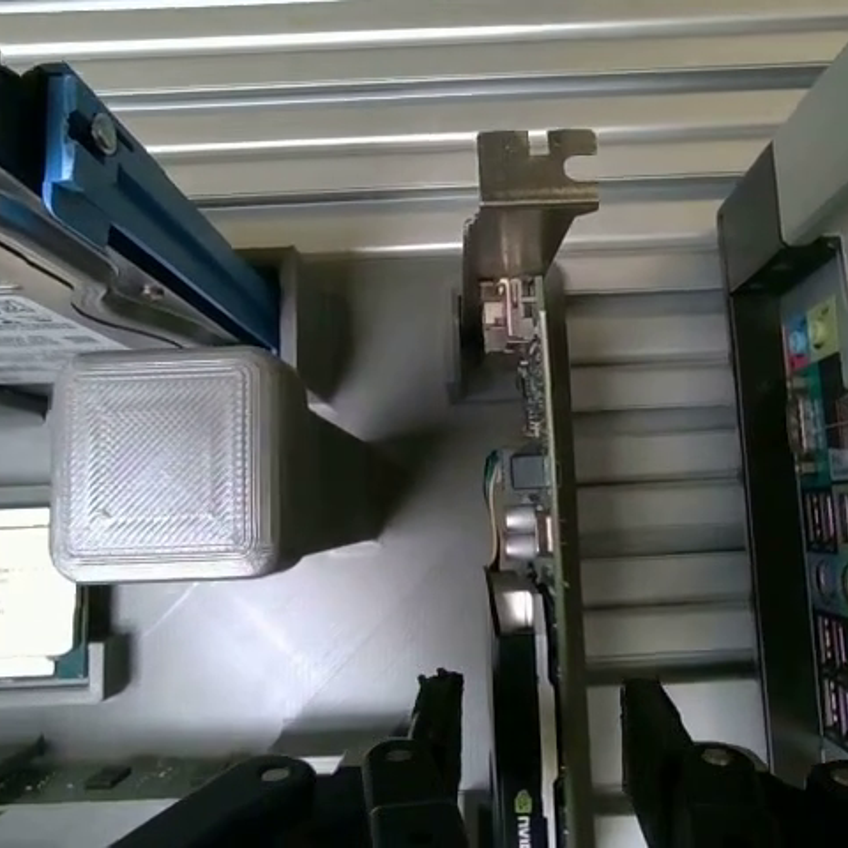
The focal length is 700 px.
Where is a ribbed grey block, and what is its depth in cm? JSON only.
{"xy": [168, 463], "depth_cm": 8.2}
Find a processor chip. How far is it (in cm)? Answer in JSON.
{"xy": [0, 592], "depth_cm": 20.5}
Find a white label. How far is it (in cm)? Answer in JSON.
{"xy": [0, 310], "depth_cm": 13.5}
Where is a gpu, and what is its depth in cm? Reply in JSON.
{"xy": [536, 530], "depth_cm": 14.4}
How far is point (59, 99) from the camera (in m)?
0.099
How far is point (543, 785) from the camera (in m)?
0.139
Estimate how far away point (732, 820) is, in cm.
8.1
